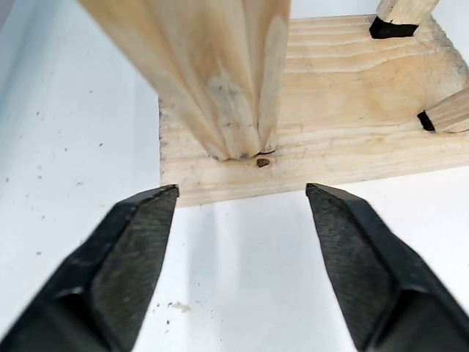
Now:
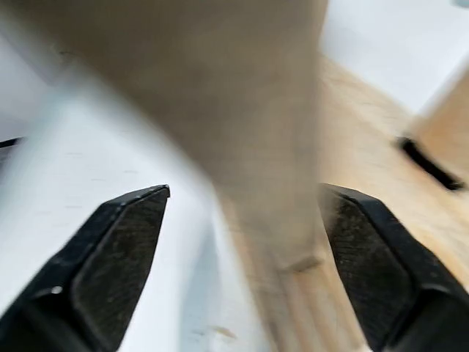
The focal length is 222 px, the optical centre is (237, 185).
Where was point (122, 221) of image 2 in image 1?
on the gripper
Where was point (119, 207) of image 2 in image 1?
on the gripper
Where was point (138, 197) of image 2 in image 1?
on the gripper
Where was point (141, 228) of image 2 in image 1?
on the gripper
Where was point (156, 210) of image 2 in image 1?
on the gripper
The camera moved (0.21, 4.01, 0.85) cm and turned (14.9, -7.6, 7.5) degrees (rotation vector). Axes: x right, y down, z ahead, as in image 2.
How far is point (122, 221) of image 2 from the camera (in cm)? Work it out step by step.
Same point in image 1: it moves with the camera, so can't triangulate
Depth by eye ≈ 6.5 cm
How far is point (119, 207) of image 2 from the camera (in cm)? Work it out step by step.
Same point in image 1: it moves with the camera, so can't triangulate
Depth by eye ≈ 6.8 cm
